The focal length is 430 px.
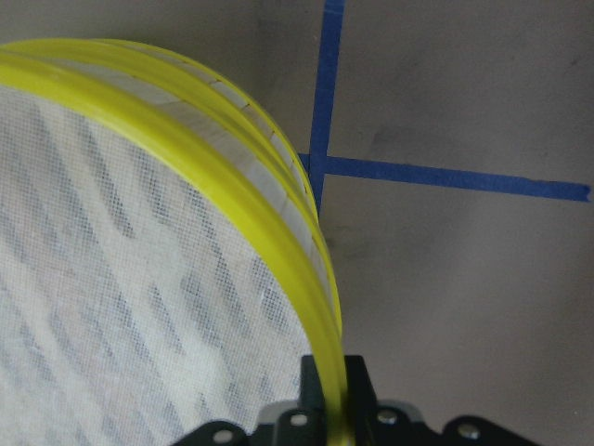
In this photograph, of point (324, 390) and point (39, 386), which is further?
point (39, 386)

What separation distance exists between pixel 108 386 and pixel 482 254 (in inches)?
8.30

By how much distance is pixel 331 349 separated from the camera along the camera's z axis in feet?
0.415

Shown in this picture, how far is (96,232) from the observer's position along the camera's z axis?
0.538 feet

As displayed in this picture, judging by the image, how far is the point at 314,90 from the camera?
226 millimetres

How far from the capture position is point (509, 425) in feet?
0.988

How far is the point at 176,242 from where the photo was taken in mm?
163

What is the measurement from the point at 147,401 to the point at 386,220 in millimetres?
155

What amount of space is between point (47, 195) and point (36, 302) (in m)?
0.048

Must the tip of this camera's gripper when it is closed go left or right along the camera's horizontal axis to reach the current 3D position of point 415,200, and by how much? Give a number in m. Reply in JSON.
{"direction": "right", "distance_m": 0.054}

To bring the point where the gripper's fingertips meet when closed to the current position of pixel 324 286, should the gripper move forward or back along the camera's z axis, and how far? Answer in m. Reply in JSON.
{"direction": "back", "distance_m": 0.029}

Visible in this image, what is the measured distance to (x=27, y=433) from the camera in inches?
7.59

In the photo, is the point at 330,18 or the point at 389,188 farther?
the point at 389,188

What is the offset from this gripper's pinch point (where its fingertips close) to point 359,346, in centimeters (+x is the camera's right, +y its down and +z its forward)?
(2.7, 2.3, 12.2)

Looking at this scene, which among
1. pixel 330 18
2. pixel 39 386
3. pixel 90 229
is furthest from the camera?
pixel 330 18

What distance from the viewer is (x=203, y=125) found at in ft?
0.414

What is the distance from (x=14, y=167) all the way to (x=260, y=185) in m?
0.099

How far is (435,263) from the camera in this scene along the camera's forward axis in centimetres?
25.9

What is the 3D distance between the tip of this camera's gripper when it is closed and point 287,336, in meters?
0.024

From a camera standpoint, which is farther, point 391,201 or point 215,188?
point 391,201

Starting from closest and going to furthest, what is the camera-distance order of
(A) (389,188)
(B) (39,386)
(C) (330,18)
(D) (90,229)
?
(D) (90,229), (B) (39,386), (C) (330,18), (A) (389,188)

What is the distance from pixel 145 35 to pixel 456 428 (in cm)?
22.1

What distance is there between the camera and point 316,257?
133 millimetres

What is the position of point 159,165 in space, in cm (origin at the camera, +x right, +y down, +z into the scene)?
(-5.0, -1.9, 15.1)

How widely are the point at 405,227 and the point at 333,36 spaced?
11.2cm

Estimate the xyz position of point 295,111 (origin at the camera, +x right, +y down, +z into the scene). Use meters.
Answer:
(-0.004, -0.059, 0.231)

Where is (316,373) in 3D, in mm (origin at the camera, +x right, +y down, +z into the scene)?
(5, 51, 141)
